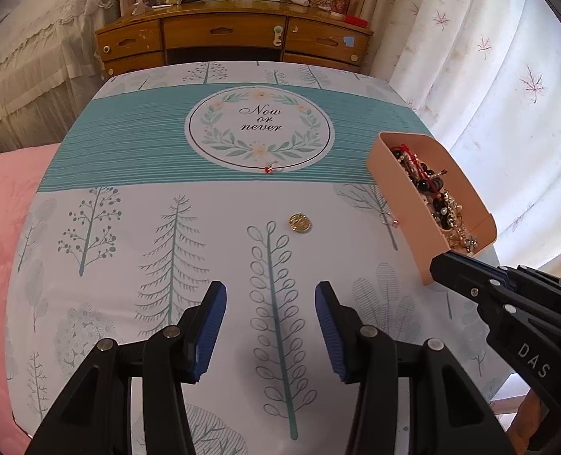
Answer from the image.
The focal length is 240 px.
Q: Is point (290, 116) more in the foreground than the table at (132, 273)? Return a boolean.
A: false
Q: Find the depth of point (292, 173).
A: Point (292, 173) sits about 25.5 centimetres away.
Q: How much farther into the scene does point (356, 36) lie than point (376, 306)?
A: Depth difference is 48.4 centimetres.
Q: Depth of point (290, 23) from the viewer?
A: Looks like 64.2 centimetres.
Q: what is distance of point (144, 301) to the camera
A: Roughly 16.6 centimetres.
